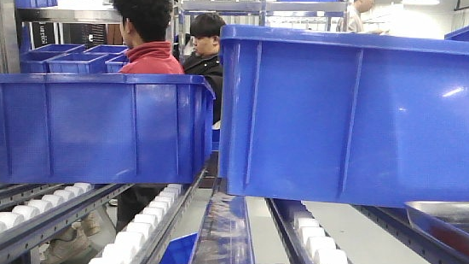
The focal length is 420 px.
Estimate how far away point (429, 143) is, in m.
0.454
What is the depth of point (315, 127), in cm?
44.6
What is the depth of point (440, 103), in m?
0.447
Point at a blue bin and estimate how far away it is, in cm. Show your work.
Pixel: (96, 128)
Endpoints: (95, 74), (95, 181)
Apparent size = 181 − 74 = 107 px
Actual size ≈ 17.1 cm
Distance from the camera = focal length × actual size / apparent size = 420 × 17.1 / 107 = 67.1 cm
